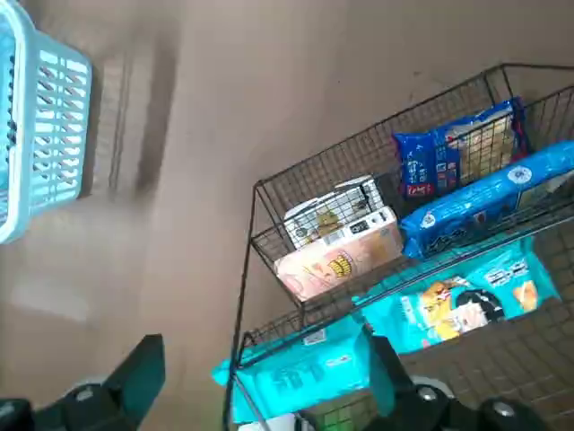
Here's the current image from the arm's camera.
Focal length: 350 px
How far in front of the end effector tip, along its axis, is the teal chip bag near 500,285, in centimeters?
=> 6.4
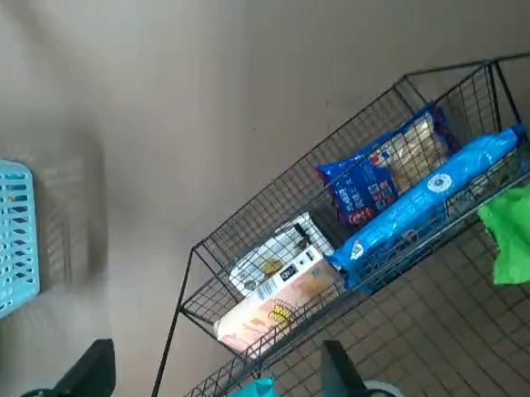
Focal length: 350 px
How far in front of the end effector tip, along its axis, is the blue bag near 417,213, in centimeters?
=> 21.1
